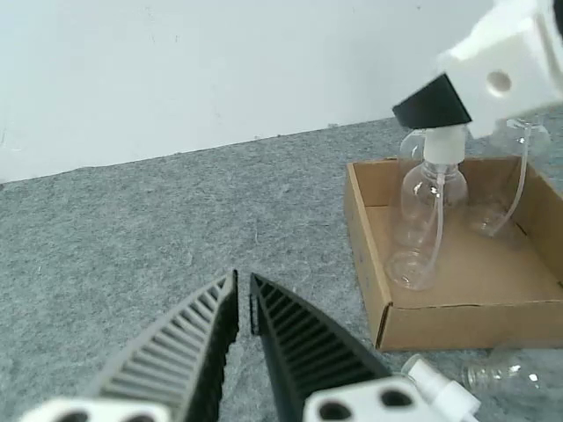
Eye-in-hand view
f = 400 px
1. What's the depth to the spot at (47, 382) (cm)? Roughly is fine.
roughly 30 cm
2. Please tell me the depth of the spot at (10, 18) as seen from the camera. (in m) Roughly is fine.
roughly 0.43 m
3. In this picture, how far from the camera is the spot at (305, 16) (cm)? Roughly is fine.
roughly 51 cm
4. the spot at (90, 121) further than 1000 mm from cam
no
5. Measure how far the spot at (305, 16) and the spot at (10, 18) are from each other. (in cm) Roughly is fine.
roughly 34 cm
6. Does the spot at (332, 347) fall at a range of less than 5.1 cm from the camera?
no
